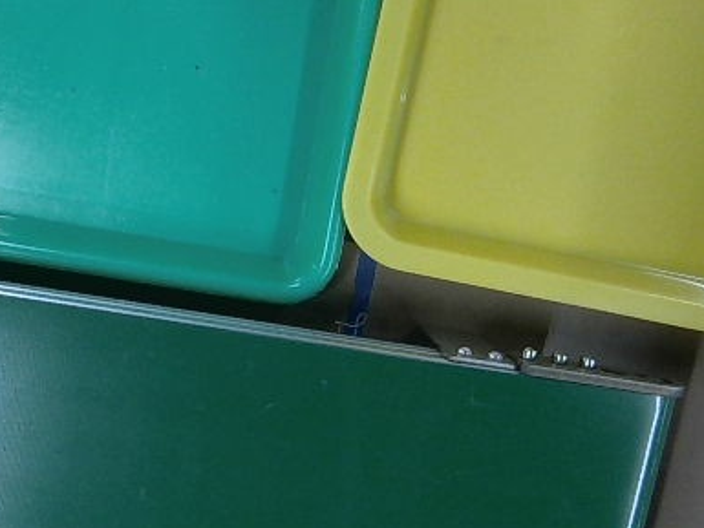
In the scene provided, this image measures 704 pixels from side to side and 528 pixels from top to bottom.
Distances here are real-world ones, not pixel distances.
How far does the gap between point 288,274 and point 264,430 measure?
3.33 inches

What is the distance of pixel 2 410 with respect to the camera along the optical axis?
383 mm

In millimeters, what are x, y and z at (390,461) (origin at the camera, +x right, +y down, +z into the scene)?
(18, 93, 402)

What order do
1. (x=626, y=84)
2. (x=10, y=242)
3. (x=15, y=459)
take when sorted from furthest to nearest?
(x=626, y=84)
(x=10, y=242)
(x=15, y=459)

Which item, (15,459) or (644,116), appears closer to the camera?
(15,459)

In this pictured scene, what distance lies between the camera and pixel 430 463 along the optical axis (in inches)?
15.90

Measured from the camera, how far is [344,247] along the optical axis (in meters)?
0.46

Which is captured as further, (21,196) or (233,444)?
(21,196)

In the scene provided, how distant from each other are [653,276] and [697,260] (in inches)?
1.06

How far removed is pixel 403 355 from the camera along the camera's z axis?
0.40m

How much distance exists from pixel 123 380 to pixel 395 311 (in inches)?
6.06

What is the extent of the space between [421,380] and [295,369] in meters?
0.06

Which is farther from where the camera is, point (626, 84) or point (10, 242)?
point (626, 84)

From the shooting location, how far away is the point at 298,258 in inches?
17.53

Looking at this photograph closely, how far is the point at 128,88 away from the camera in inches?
17.07

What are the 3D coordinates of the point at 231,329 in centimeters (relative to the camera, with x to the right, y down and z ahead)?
(-5.5, 3.0, 38.6)

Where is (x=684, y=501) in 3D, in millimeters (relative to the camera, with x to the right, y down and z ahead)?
(189, 135, 495)

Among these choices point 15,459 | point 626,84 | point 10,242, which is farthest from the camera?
point 626,84

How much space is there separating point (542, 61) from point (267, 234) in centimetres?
16.8

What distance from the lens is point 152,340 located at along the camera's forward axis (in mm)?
384

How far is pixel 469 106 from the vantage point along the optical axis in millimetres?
451

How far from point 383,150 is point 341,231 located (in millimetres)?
45

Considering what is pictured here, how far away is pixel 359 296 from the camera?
1.514 ft
